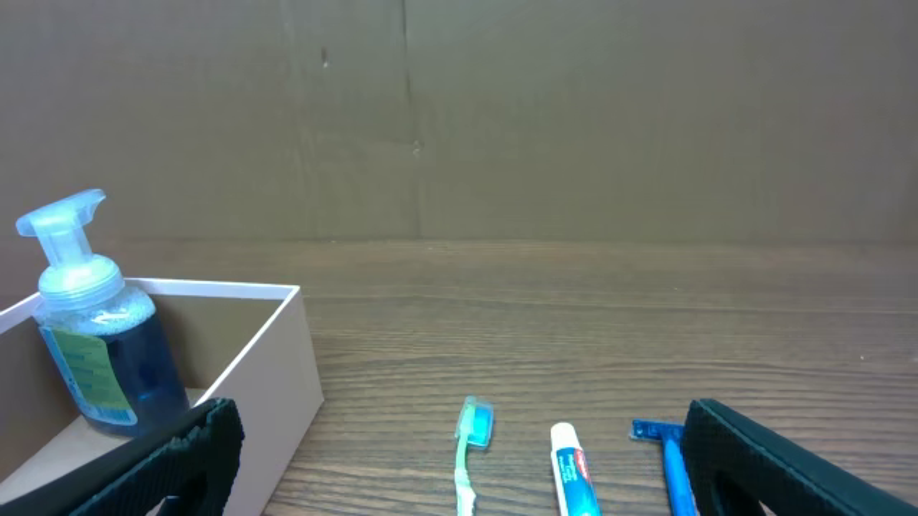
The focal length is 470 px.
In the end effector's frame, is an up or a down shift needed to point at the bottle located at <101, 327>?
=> down
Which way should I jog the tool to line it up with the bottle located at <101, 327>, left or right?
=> left
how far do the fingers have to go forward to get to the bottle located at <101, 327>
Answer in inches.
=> 6.9
